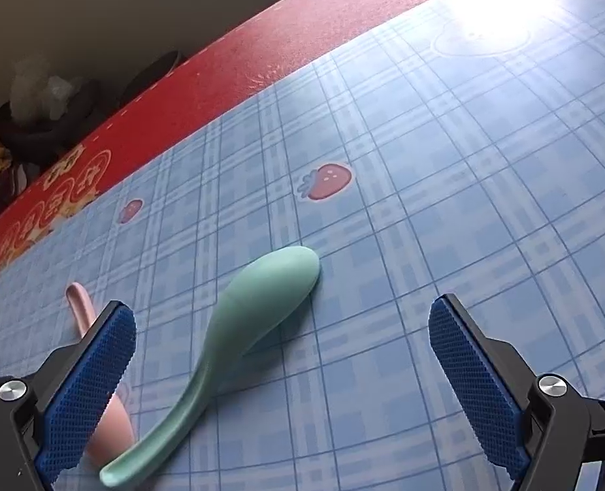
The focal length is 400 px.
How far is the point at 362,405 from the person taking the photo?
0.135 m

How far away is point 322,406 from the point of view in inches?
5.59

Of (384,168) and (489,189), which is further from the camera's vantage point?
(384,168)

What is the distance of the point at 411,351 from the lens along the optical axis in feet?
0.449

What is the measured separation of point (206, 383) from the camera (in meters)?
0.163

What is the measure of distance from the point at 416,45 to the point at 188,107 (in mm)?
228

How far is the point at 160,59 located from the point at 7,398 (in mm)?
1233

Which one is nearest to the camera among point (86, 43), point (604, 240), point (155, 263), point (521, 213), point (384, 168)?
point (604, 240)

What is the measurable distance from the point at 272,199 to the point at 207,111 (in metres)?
0.160

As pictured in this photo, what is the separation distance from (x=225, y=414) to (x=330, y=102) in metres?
0.191

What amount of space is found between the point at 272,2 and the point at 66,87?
635mm

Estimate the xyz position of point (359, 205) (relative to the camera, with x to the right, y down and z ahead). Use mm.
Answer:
(27, -18, 187)

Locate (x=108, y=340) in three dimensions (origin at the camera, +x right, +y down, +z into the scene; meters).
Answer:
(-0.050, 0.026, 0.096)

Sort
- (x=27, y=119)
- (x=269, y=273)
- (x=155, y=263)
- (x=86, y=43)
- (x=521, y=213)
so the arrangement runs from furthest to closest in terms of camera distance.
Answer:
(x=86, y=43)
(x=27, y=119)
(x=155, y=263)
(x=269, y=273)
(x=521, y=213)

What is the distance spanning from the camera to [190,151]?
1.005 ft

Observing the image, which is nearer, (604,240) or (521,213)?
(604,240)

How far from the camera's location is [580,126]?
0.463 feet

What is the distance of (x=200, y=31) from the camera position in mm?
1051

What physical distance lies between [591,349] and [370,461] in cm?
8.1

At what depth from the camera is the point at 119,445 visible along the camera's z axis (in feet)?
0.549

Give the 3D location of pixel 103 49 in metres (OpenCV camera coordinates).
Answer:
(-0.616, -0.596, 1.035)

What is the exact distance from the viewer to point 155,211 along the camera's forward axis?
0.284 meters
